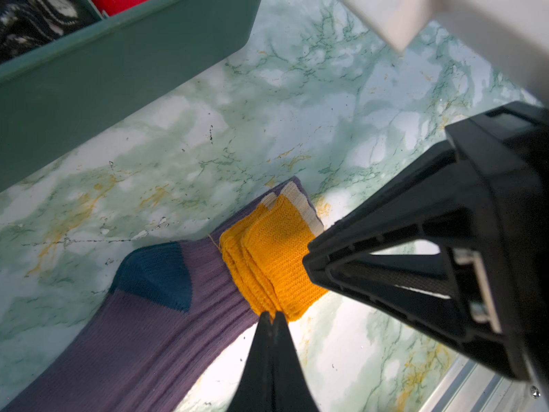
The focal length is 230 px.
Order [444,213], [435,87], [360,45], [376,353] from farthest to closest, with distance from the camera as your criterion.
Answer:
[435,87] > [360,45] > [376,353] > [444,213]

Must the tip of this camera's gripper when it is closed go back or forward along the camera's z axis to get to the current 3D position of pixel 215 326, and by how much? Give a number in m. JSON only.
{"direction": "forward", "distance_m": 0.070}

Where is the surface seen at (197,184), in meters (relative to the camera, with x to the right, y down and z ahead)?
(-0.060, -0.016, 0.178)

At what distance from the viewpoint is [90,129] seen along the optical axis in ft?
0.487

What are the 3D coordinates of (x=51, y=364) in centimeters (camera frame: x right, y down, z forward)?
(-13.3, 8.8, 14.1)

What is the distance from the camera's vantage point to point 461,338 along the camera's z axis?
8.4 centimetres

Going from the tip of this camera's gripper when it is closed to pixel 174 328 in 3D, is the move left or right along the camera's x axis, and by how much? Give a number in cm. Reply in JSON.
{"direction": "left", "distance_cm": 6.5}

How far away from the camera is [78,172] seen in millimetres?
156

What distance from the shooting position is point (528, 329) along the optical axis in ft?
0.227

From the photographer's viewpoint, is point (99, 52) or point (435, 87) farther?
point (435, 87)

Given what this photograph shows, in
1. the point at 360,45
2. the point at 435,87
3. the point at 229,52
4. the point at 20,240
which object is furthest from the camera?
the point at 435,87

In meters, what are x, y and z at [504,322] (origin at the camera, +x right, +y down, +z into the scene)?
(0.068, 0.032, 0.071)

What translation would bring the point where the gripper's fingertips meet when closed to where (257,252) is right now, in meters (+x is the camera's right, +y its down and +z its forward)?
(-0.008, -0.016, 0.063)

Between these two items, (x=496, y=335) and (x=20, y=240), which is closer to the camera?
(x=496, y=335)

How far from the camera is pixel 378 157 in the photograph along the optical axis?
0.757ft

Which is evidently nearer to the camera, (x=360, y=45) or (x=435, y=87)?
(x=360, y=45)

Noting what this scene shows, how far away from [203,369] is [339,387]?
109 millimetres

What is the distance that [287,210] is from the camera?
0.538ft

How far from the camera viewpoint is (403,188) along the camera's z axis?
0.097 metres

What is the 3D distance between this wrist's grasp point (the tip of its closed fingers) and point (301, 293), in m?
0.075

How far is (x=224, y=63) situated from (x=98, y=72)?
110mm

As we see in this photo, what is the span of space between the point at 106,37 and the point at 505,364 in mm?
192

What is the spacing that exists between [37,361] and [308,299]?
0.171m

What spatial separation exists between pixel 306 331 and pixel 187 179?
0.484 feet

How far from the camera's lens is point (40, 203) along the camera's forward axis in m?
0.148

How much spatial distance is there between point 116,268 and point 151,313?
37 mm

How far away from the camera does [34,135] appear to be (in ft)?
0.389
